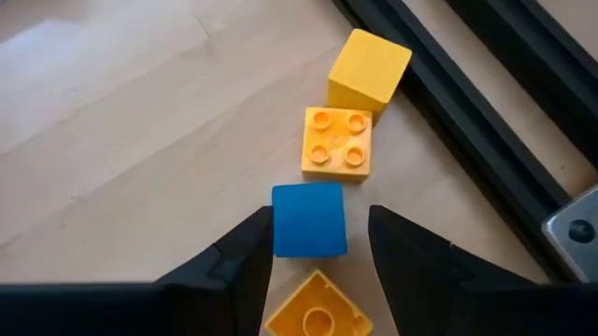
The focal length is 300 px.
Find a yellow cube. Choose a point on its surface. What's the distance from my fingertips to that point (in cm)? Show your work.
Where the fingertips would meet: at (329, 220), depth ≈ 10.9 cm
Yellow cube: at (368, 69), depth ≈ 14.0 cm
Forward = object depth - fingertip depth = 14.0 - 10.9 = 3.1 cm
Right of the fingertips ≈ 2.1 cm
Down from the fingertips ≈ -6.5 cm
Straight-line distance = √(forward² + right² + down²) = √(3.1² + 2.1² + (-6.5)²) = 7.5 cm
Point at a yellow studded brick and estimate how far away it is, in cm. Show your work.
Location: (337, 145)
Edges: (303, 141), (371, 146)
Span in the image = √((371 - 303)² + (146 - 141)²) = 68 px
Physical span ≈ 3.2 cm
Depth = focal length · physical span / span in the image = 300 · 3.2 / 68 = 14.1 cm
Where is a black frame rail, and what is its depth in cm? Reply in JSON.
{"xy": [467, 111], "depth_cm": 14.6}
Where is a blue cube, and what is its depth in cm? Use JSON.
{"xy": [310, 219], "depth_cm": 12.9}
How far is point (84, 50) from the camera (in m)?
0.184
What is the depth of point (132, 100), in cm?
17.7
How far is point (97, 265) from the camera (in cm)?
15.8
